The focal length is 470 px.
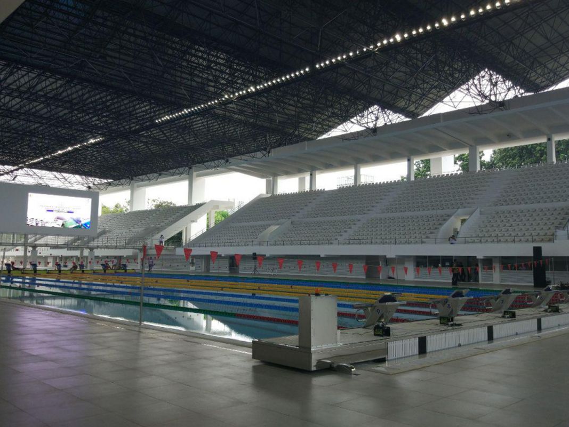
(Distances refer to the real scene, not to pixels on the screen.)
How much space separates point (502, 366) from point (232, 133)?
3244cm

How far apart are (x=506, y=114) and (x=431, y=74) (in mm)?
4942

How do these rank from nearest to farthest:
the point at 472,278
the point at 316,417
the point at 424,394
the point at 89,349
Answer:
the point at 316,417, the point at 424,394, the point at 89,349, the point at 472,278

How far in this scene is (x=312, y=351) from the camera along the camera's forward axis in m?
5.26

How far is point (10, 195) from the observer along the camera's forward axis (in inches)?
1189

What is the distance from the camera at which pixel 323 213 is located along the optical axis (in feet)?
115

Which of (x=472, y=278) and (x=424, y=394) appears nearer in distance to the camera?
(x=424, y=394)

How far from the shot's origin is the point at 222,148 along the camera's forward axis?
39.4 meters

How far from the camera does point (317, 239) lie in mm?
30743

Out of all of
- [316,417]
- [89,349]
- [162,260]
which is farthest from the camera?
[162,260]

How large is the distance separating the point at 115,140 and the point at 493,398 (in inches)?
1483

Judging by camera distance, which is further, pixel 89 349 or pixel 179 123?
pixel 179 123

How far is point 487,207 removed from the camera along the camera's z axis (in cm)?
2624

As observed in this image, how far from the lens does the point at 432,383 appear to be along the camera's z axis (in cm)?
473

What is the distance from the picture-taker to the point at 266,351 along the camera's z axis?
5692 millimetres

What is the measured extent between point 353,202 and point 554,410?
103ft

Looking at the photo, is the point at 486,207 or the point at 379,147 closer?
the point at 486,207

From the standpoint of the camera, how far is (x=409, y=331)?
6.73m

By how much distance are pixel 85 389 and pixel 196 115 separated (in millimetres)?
25532

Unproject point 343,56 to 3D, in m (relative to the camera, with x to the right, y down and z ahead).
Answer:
(2.50, -6.61, 19.81)

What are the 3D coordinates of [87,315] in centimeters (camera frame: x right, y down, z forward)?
(-439, 226, 1037)

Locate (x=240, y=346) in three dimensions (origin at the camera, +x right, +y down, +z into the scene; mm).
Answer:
(-643, 1945, 6865)

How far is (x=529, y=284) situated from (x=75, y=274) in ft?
92.2
